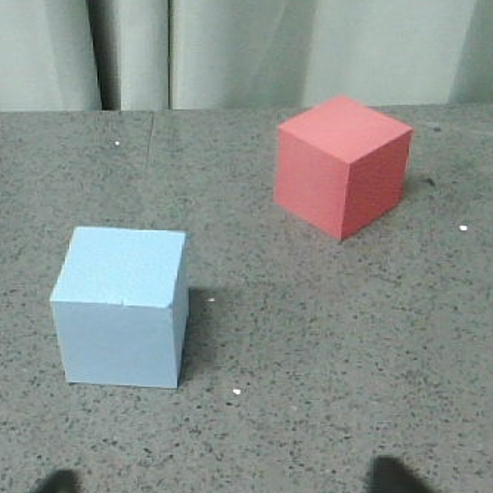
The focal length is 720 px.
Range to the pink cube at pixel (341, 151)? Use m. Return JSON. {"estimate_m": 0.439}
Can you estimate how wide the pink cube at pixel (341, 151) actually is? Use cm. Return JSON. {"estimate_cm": 8.4}
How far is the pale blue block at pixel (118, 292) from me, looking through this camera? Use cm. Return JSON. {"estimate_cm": 35.1}
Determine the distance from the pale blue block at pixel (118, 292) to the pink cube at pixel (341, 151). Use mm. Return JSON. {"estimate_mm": 175}
